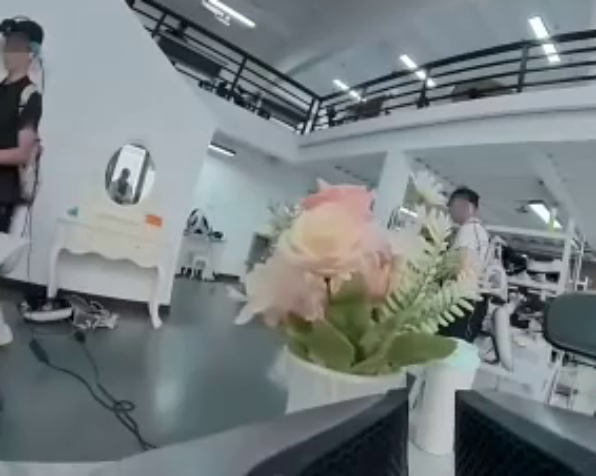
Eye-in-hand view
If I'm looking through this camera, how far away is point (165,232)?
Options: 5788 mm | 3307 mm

3307 mm

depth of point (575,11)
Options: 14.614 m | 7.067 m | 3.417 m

3.417 m

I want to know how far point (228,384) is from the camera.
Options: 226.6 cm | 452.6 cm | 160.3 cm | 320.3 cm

226.6 cm

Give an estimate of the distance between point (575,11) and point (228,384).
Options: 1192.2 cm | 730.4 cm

730.4 cm

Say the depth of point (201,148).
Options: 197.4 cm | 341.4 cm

341.4 cm

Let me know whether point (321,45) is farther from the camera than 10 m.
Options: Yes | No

No

